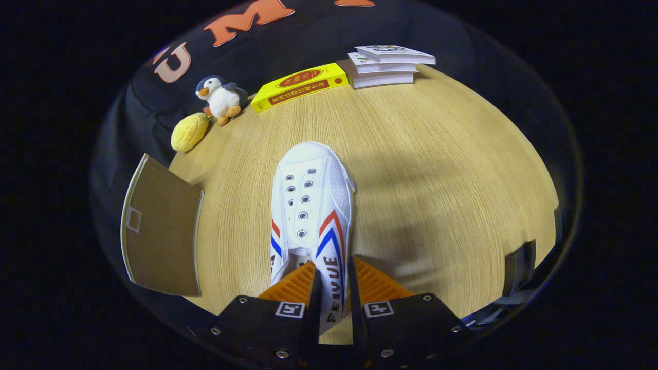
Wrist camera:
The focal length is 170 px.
depth of the penguin toy near <222, 98>
Answer: 35 centimetres.
Which has the larger depth value, the surface at <333, 198> or the counter near <437, 179>?
Answer: The counter near <437, 179>.
Check whether the yellow book near <300, 86> lies at a greater depth than the shoe near <312, 205>. Write 1 for yes and 0 for no.
Answer: 1
